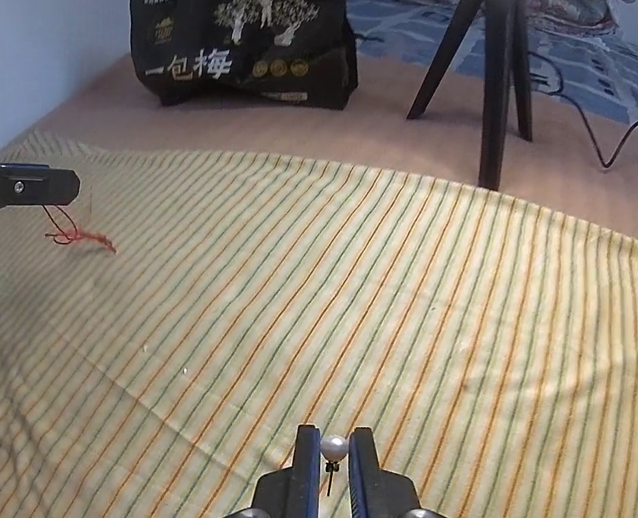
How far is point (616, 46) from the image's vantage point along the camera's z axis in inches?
34.12

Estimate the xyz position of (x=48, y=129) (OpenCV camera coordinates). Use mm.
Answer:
(-337, -178, 438)

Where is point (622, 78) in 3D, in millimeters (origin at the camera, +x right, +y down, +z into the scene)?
(574, -381, 609)

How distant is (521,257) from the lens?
23.1 cm

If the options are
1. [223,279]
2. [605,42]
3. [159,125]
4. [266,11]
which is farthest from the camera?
[605,42]

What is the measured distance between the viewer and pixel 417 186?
0.280m

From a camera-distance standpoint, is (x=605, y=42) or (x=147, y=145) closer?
(x=147, y=145)

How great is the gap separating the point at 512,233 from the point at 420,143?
0.128m

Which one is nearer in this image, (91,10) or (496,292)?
(496,292)

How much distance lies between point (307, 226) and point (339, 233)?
0.020 meters

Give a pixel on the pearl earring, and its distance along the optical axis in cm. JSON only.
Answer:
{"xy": [334, 447], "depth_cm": 11.1}

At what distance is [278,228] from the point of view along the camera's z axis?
0.256 metres

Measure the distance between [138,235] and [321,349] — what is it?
0.153m

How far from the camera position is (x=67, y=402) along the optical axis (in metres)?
0.177

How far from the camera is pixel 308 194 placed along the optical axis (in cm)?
28.0

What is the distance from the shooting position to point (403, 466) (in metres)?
0.150

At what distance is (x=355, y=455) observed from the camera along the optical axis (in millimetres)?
94

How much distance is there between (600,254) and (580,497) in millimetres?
165
